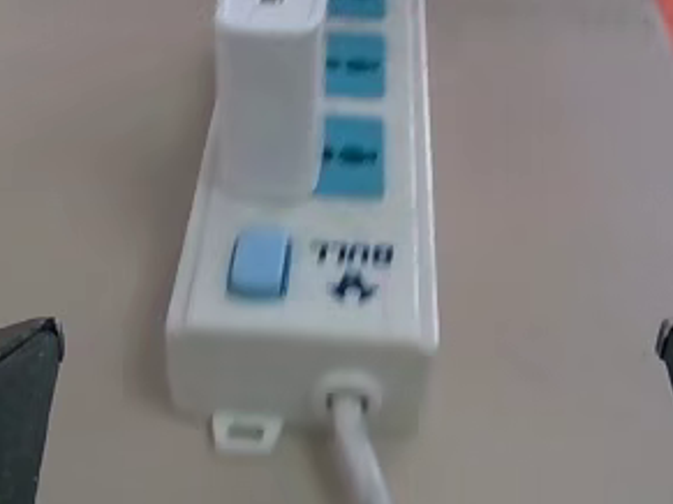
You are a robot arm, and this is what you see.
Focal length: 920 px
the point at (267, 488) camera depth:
21cm
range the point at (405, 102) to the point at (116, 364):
11cm
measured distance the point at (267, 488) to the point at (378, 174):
8cm
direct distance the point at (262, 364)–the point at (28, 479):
12cm
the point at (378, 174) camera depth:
24cm
